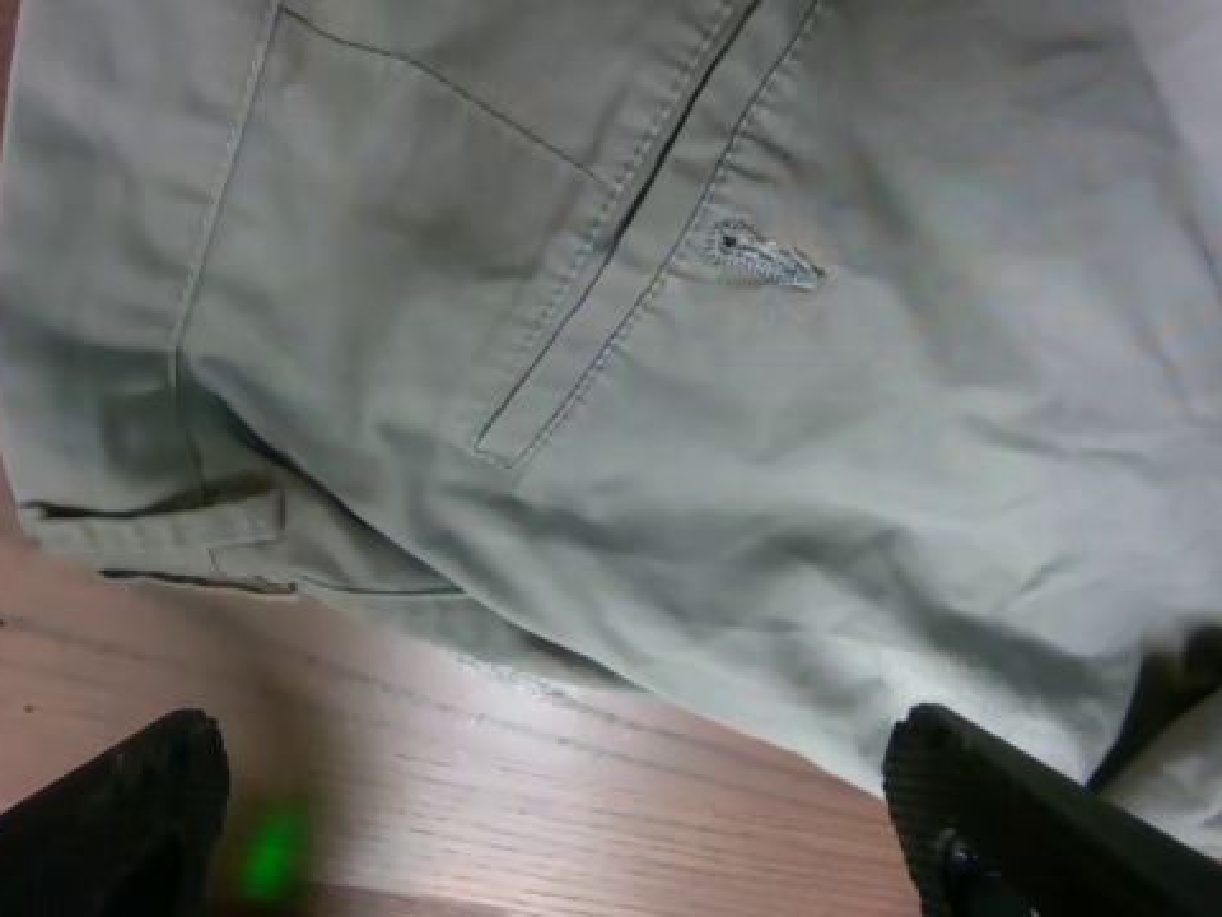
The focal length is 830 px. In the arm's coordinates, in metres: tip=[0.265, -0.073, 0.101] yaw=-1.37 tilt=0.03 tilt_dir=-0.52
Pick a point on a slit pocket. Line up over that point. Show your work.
Slit pocket: at (604, 281)
Going straight down, the gripper lands at: (547, 406)
Error right in the picture ≈ 0.012 m
Error up in the picture ≈ 0.030 m
Picture right, in the arm's axes = (cos(yaw), sin(yaw)) = (cos(-1.37), sin(-1.37)) = (0.199, -0.980)
Picture up, in the arm's axes = (-sin(yaw), cos(yaw)) = (0.980, 0.199)
Move = error right × picture right + error up × picture up = 0.012 × (0.199, -0.980) + 0.030 × (0.980, 0.199) = (0.032, -0.006) m
Goal = tip + move = (0.265, -0.073) + (0.032, -0.006) = (0.297, -0.079) m
Distance to move = √(0.032² + (-0.006)²) = 0.033 m
Already lined up (within 0.02 m)? 0.033 ≥ 0.02, so no
